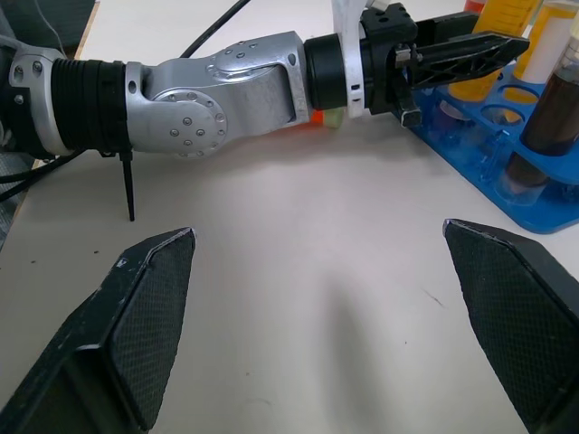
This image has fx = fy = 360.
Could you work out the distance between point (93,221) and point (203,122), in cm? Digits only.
9.7
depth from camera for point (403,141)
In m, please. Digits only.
0.291
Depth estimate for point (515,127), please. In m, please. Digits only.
0.237
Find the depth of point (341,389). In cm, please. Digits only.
15.6
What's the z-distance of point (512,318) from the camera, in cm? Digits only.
7.1
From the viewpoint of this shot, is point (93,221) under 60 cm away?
Yes
